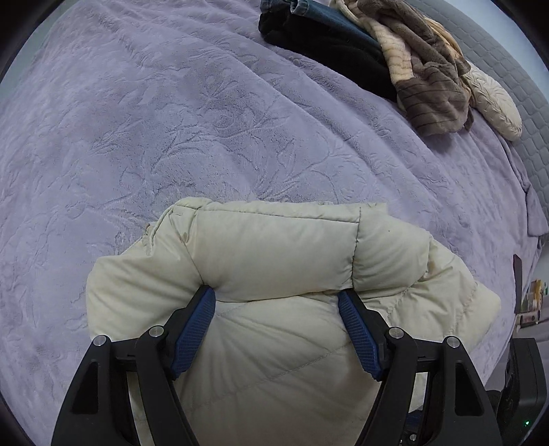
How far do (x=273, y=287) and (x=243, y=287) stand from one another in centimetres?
1.5

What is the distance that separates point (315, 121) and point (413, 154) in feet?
0.501

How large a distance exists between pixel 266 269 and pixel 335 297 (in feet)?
0.140

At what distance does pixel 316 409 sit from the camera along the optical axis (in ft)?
0.260

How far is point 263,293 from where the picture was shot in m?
0.107

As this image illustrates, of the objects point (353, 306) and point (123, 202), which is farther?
point (123, 202)

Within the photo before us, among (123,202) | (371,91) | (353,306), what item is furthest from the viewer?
(371,91)

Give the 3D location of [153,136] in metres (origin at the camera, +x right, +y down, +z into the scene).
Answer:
(-0.109, -0.088, 0.152)

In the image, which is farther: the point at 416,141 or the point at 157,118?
the point at 416,141

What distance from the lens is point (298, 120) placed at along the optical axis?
0.194 metres

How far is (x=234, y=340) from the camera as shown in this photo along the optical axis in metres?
0.098

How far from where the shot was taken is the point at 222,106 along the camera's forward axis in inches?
7.02

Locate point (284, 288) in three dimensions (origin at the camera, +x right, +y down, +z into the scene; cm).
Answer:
(0.4, 2.7, 10.6)

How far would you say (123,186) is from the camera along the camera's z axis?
135 mm

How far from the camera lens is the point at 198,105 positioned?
0.563 ft

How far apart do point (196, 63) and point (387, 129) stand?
0.866 feet

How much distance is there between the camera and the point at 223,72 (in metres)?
0.191
